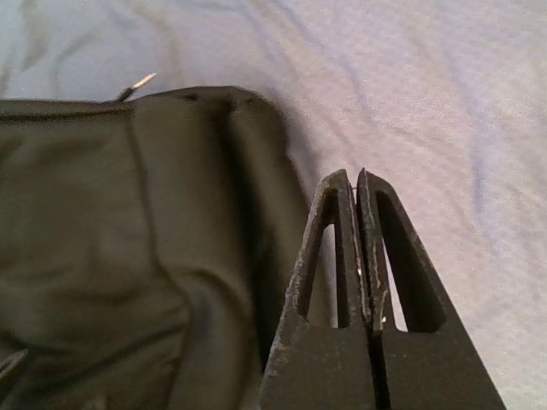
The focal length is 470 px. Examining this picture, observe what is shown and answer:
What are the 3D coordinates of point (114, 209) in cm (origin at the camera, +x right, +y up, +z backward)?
(-11.2, -0.3, -34.1)

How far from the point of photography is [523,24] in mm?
292

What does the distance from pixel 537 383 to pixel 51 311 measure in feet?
1.138

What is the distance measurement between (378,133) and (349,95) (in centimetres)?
3.6

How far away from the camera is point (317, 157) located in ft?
1.143

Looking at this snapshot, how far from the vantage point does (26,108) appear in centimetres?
35.3

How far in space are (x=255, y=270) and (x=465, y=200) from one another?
15.6 cm

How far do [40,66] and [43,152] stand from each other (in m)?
0.123

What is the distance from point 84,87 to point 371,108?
0.817 feet

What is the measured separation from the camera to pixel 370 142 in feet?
1.093

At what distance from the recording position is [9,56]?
0.439 meters

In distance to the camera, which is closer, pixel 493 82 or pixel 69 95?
pixel 493 82

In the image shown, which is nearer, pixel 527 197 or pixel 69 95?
pixel 527 197

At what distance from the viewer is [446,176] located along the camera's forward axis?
12.37 inches

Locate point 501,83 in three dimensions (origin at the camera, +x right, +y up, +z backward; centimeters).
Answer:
(15.3, 8.2, -29.9)

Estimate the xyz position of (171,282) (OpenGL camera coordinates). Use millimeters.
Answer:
(-71, -54, -335)

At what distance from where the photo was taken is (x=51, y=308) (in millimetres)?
347

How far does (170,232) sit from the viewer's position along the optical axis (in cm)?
32.8

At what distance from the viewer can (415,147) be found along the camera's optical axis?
1.055 ft

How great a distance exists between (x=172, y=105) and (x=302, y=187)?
0.356ft
